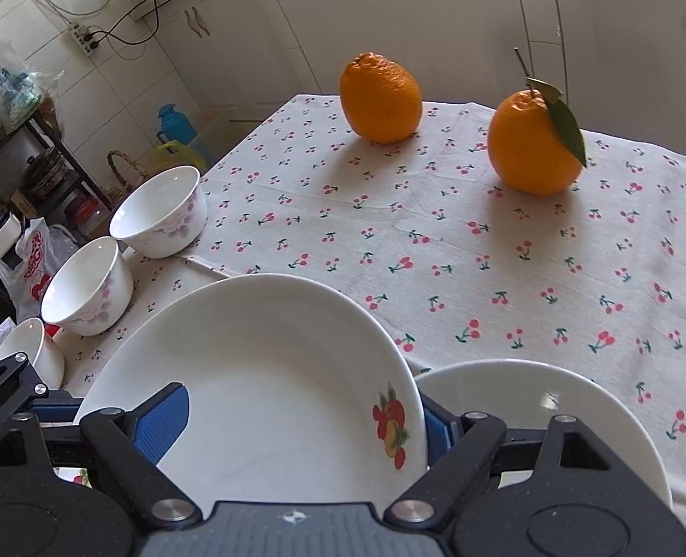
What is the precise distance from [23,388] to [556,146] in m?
0.37

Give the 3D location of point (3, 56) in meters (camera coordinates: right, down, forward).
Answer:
(-1.049, -0.747, 0.809)

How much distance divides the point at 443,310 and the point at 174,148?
50.67 inches

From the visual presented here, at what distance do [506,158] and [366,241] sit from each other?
5.12 inches

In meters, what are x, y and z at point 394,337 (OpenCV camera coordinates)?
(0.034, 0.038, 0.260)

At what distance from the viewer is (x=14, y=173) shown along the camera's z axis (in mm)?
1261

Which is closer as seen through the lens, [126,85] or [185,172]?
[185,172]

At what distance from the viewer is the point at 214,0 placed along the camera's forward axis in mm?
1184

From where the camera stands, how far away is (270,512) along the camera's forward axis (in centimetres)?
5.4

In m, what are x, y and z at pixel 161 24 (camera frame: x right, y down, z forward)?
(-0.768, -1.160, 1.435)

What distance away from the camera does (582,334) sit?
22.0 centimetres

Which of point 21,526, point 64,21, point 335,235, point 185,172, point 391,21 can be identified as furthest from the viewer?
point 64,21

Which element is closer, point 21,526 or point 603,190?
point 21,526

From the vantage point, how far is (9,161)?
123.0 centimetres

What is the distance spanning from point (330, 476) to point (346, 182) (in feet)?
0.98

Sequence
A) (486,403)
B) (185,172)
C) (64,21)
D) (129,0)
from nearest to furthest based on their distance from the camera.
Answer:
(486,403)
(185,172)
(64,21)
(129,0)

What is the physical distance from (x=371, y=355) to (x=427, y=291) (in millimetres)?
148

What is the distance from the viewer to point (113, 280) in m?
0.33

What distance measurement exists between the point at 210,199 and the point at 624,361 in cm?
43.0

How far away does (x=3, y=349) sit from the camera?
1.076ft

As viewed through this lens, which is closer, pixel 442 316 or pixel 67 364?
pixel 442 316

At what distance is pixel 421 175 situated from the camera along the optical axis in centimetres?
35.1

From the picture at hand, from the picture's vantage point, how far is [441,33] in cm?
89.2
